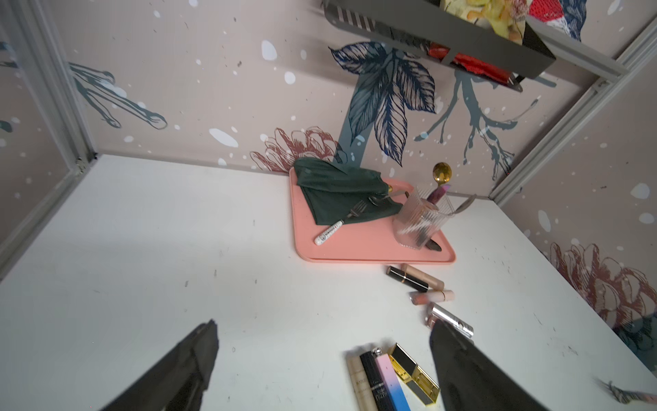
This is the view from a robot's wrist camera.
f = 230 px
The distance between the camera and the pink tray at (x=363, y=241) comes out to 19.5 inches.
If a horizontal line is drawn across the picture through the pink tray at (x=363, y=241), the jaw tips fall below it.
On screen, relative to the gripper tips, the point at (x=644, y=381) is lower.
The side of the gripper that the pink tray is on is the right.
